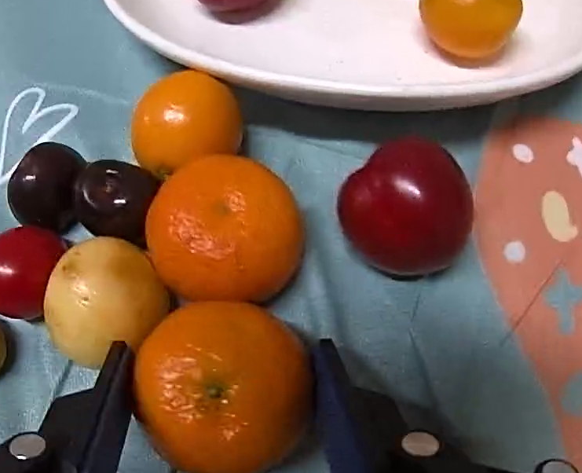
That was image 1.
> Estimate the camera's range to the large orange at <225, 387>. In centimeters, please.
10.0
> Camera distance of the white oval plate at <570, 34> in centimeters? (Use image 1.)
16.5
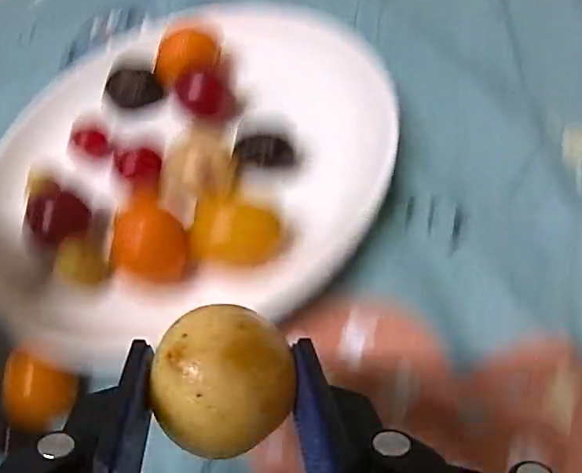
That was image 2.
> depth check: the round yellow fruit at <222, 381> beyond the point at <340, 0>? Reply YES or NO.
NO
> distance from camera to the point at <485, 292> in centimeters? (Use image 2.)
19.4
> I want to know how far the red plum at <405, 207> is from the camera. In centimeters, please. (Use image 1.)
12.5
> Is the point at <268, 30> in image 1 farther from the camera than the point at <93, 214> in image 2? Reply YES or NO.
NO
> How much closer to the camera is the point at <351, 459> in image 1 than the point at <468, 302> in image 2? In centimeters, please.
11.2
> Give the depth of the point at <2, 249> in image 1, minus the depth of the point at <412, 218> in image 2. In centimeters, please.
-9.3
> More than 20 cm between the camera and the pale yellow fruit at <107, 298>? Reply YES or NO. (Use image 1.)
NO
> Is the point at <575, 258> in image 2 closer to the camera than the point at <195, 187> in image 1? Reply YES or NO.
NO
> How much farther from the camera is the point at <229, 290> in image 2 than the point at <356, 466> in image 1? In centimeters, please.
14.1
